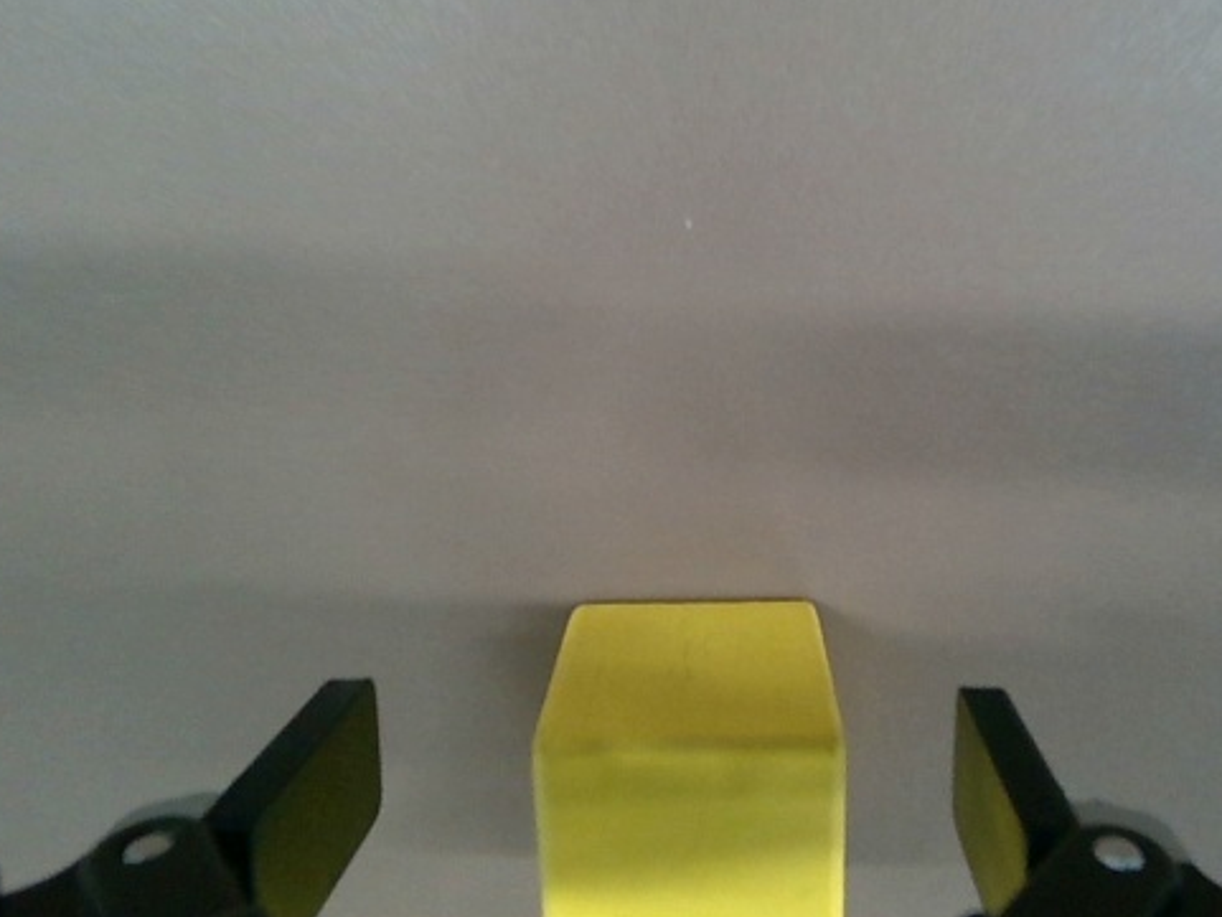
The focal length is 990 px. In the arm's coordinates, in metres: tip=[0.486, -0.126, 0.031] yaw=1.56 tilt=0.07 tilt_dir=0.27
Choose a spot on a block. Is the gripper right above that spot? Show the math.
Block: at (692, 755)
Spot straight below the gripper: (675, 712)
Offset right in the picture ≈ 0.003 m
Offset up in the picture ≈ -0.002 m
Picture right, in the arm's axes = (cos(yaw), sin(yaw)) = (cos(1.56), sin(1.56)) = (0.011, 1.000)
Picture up, in the arm's axes = (-sin(yaw), cos(yaw)) = (-1.000, 0.011)
Move = offset right · picture right + offset up · picture up = 0.003 · (0.011, 1.000) + (-0.002) · (-1.000, 0.011) = (0.002, 0.003) m
New position = tip + move = (0.486, -0.126) + (0.002, 0.003) = (0.488, -0.123) m
Length of the move = √(0.002² + 0.003²) = 0.004 m
Lined up (within 0.02 m)? 0.004 < 0.02, so yes
